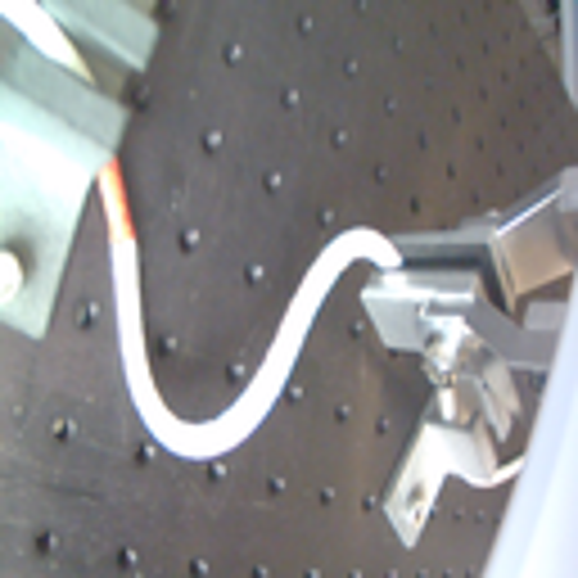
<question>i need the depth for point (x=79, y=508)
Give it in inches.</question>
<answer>Around 4.6 inches.</answer>
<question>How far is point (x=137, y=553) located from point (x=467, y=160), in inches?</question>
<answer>Around 8.0 inches.</answer>
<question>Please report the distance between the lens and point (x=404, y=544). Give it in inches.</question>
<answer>Around 7.8 inches.</answer>
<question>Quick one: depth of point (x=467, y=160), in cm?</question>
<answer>Around 23.0 centimetres.</answer>
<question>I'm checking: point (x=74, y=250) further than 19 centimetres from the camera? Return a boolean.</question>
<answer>False</answer>
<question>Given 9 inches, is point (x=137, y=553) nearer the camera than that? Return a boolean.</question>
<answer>True</answer>
